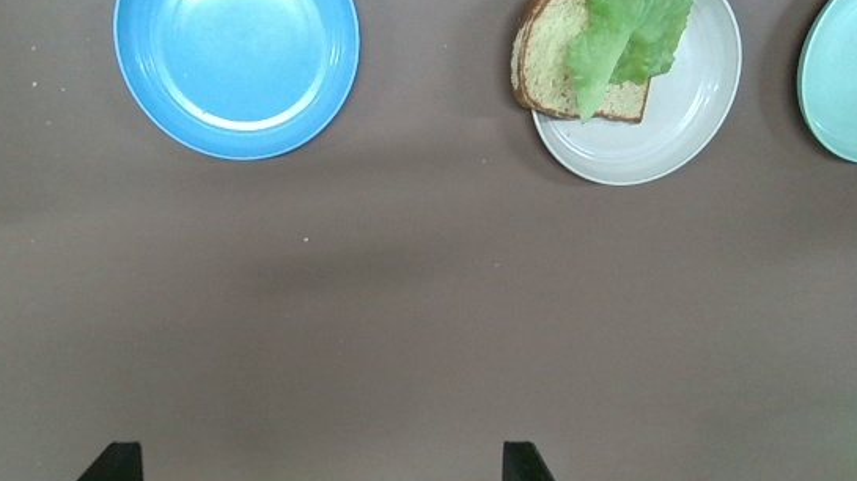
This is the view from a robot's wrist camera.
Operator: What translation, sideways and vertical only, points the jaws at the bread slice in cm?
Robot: right 16.6 centimetres; up 20.1 centimetres
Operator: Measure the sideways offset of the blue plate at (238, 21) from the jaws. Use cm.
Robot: left 9.6 centimetres
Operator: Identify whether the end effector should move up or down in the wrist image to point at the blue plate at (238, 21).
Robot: up
